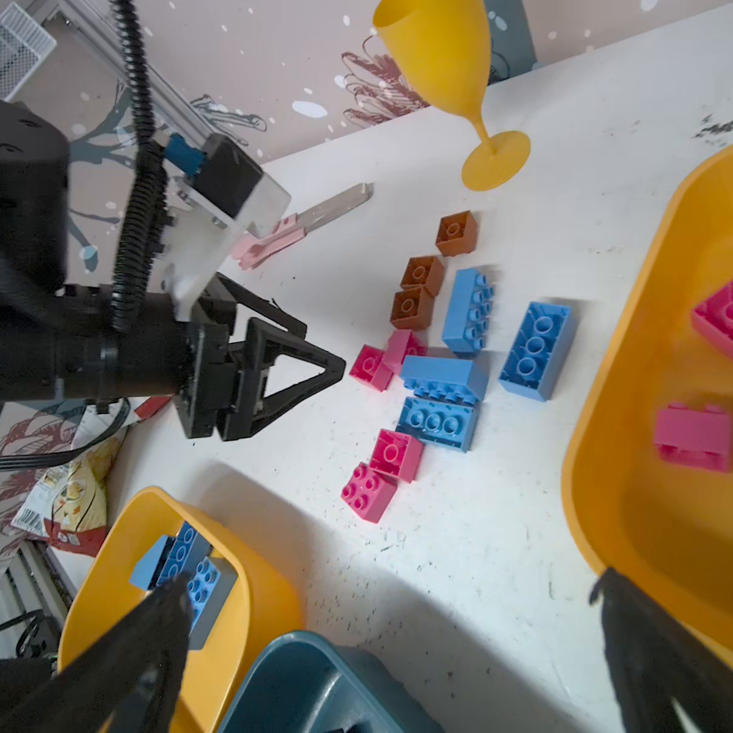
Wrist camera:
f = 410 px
Turning the camera which way, right or left, would succeed in moving the blue brick @ 539,349 toward the centre of the frame?
Answer: right
Cropping away the upper part of the picture bit by bit, which of the brown-orange studded plastic brick @ 457,227 or the blue brick @ 539,349 is the last to remain?
Answer: the blue brick
Trimming the image upward from its lower edge, which of the brown-orange studded plastic brick @ 457,227 or the blue brick @ 539,349 is the first to be trimmed off?
Answer: the blue brick
Suppose a sheet of paper hides the photo's left half. Would most of the blue brick @ 539,349 be hidden?
Answer: no
